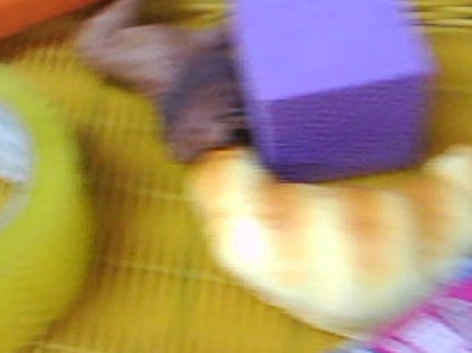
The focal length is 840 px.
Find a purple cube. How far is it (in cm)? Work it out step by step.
Position in the image: (335, 59)
Edge pixels: (243, 86), (430, 52)
Size in pixels = √((430 − 243)² + (86 − 52)²) = 190 px
Real size ≈ 6.6 cm
Distance from the camera = focal length × real size ÷ size in pixels = 840 × 6.6 ÷ 190 = 29.2 cm
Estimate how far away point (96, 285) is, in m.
0.320
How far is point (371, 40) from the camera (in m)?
0.298
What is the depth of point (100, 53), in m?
0.359
